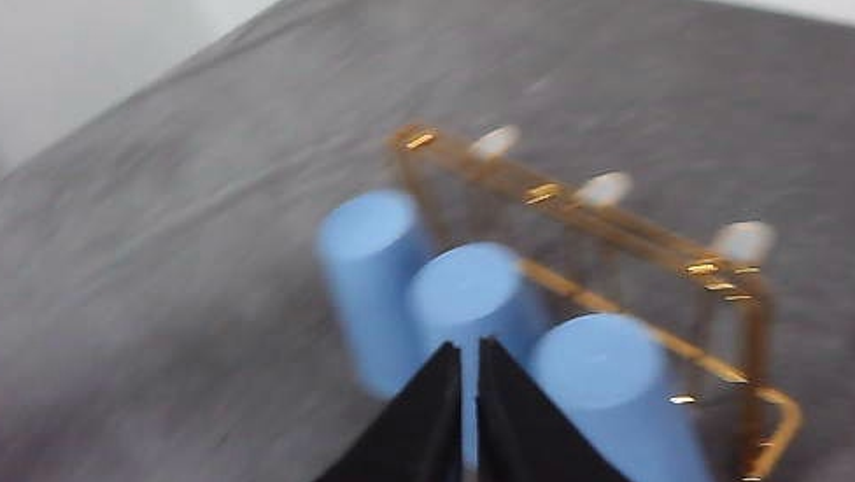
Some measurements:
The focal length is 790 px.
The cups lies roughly 27.1 centimeters from the fingertips.
